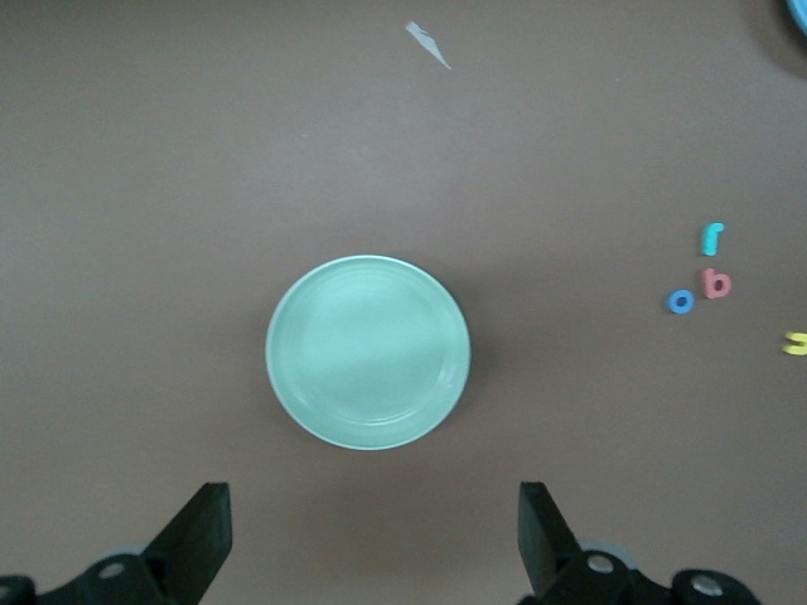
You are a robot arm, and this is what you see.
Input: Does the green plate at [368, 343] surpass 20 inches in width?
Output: nope
